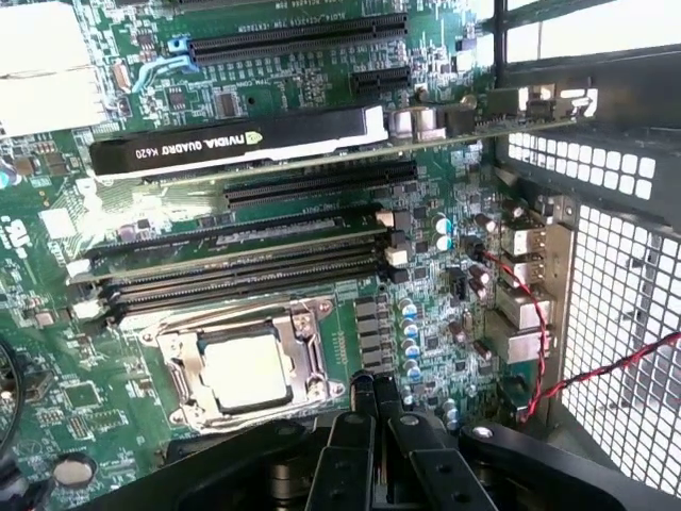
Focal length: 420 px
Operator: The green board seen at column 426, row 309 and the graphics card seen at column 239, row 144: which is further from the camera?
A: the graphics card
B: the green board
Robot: B
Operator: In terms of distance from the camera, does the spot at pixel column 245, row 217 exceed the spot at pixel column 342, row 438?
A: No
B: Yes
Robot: B
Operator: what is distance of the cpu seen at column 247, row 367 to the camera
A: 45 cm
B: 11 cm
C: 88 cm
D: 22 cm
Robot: D
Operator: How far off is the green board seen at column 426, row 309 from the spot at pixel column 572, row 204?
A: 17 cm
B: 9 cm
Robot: B
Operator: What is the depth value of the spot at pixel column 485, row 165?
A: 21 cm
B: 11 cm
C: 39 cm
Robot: A
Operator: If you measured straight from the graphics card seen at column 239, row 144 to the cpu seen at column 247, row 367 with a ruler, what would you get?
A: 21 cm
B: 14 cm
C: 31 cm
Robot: B
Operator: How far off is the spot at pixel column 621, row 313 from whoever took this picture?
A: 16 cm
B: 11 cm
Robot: A
